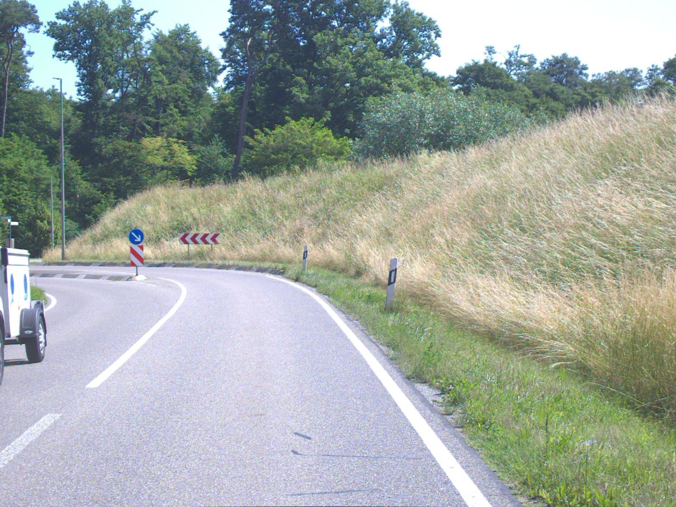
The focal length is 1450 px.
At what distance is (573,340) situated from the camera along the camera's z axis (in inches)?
648

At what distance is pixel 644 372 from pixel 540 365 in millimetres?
1794

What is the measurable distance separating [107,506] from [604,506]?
2.70 metres

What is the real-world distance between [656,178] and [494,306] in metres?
5.35

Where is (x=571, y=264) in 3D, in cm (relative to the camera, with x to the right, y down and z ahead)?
(361, 17, 2252)

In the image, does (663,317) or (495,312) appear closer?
(663,317)

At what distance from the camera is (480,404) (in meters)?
11.5

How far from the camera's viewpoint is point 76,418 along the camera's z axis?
11812 millimetres

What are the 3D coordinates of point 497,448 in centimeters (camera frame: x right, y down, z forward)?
(108, 130, 980)

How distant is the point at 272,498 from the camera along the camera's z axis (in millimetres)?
8153

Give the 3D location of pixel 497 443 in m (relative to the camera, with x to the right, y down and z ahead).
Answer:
(1.09, 1.29, 9.92)

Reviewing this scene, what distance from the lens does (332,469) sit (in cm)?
906

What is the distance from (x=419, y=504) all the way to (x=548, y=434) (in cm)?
206

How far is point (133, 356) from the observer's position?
17.8m

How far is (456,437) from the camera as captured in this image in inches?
417

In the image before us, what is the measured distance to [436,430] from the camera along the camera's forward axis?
1078cm

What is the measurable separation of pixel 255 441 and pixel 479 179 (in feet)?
119

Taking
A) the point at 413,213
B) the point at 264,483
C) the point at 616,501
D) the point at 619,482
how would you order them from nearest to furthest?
the point at 616,501
the point at 619,482
the point at 264,483
the point at 413,213

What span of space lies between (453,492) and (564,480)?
0.63 m

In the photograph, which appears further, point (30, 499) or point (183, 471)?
point (183, 471)

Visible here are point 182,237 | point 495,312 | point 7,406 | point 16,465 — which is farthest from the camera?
point 182,237

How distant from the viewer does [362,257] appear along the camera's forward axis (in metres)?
47.2

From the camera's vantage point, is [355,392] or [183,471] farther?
[355,392]
